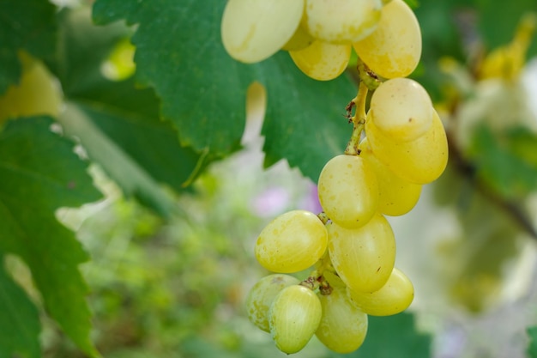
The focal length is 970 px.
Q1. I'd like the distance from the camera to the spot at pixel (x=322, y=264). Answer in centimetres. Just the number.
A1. 32.0

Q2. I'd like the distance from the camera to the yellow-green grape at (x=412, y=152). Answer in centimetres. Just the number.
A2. 29.0

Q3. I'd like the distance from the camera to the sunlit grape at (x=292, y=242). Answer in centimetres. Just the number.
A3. 30.2

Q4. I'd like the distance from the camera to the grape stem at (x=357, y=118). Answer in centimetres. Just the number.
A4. 29.9

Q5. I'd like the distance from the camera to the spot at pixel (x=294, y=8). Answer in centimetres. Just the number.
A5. 26.9

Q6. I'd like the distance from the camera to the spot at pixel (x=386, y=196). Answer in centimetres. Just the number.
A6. 30.8

